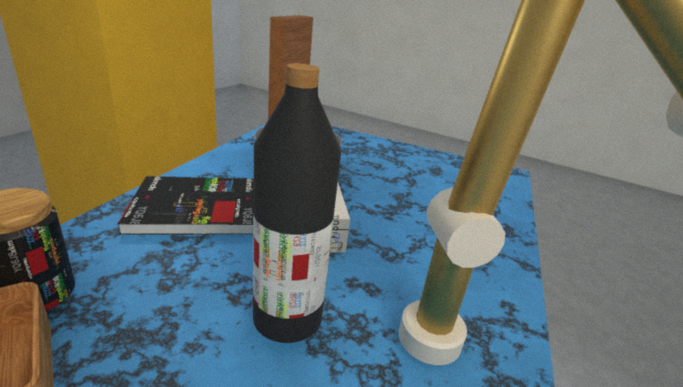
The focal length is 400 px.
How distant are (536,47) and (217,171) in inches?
26.87

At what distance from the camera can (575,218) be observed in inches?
98.01

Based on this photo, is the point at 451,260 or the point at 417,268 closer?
the point at 451,260

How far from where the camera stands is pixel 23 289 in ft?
1.42

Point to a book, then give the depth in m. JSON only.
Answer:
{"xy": [190, 206], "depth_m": 0.676}

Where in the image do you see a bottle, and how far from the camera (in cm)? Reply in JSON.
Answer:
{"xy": [293, 210], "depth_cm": 38.5}

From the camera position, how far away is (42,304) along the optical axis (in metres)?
0.43

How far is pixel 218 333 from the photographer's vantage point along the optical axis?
0.47 m

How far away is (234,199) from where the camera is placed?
713mm

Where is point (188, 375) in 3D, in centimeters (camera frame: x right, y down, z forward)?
(-16.2, 19.3, 42.0)

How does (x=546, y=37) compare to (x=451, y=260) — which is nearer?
(x=546, y=37)

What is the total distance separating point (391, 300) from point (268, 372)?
0.20m

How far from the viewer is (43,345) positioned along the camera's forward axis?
390mm

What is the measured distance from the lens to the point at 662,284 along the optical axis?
196.2 cm

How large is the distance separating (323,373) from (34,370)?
269 mm

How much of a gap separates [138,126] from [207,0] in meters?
0.64

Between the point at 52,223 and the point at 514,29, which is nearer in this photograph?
the point at 514,29

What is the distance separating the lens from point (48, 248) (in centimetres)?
44.7

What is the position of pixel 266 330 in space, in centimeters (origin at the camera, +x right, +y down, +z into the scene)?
(-8.8, 16.2, 46.9)
